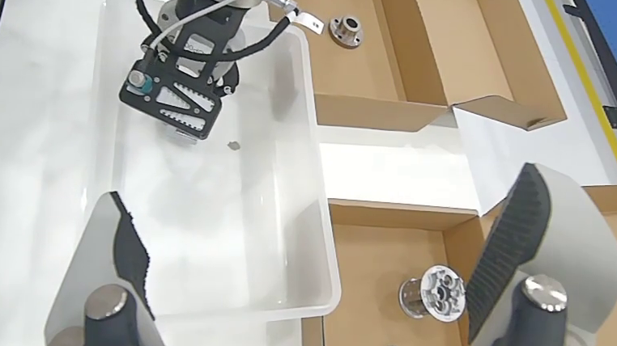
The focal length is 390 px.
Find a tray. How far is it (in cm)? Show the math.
Pixel: (228, 213)
Edge pixels: (91, 172), (318, 141)
Size in the image = sqrt((318 - 91)**2 + (172 - 141)**2) = 229 px
Physical size ~ 21.4 cm
Depth = focal length * physical size / size in the image = 390 * 21.4 / 229 = 36.4 cm
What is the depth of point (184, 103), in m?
0.310
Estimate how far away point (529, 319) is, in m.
0.075
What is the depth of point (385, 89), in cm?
55.2
